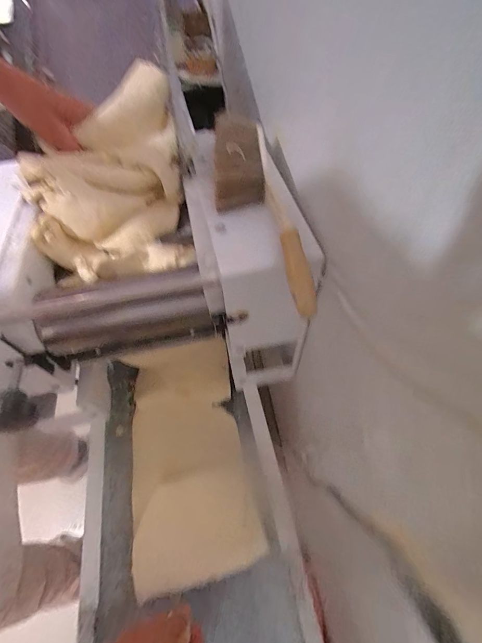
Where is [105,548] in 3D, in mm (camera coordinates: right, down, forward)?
(-254, 427, 556)

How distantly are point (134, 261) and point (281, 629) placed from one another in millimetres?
633

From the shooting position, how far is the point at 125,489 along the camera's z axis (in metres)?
0.60

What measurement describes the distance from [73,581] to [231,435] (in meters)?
0.62

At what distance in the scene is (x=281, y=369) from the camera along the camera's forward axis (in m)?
0.59

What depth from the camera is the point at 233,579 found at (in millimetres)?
529

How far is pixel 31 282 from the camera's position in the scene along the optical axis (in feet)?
1.26

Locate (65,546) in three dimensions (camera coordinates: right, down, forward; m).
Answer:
(-0.483, 0.618, 0.813)

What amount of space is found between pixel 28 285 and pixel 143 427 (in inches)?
14.74

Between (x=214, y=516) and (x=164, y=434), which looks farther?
(x=164, y=434)

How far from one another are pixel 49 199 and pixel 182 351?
0.39m

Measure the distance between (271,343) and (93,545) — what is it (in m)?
0.46

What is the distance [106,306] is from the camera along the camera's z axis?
419mm

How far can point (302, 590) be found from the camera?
47.5 cm

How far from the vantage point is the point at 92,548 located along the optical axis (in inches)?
19.78

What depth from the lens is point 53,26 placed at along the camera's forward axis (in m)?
0.66

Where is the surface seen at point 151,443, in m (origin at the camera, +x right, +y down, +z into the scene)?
(-0.184, 0.249, 0.606)

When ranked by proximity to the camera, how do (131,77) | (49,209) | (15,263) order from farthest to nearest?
(131,77) → (49,209) → (15,263)

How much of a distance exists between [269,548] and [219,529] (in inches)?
3.58

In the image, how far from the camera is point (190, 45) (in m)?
1.04

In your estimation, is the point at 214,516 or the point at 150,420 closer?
the point at 214,516

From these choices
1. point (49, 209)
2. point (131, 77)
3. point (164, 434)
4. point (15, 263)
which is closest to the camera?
point (15, 263)

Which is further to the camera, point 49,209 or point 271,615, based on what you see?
point 271,615
